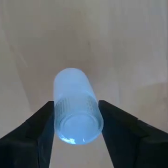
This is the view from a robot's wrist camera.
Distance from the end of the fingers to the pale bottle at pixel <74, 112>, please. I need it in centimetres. 1.9
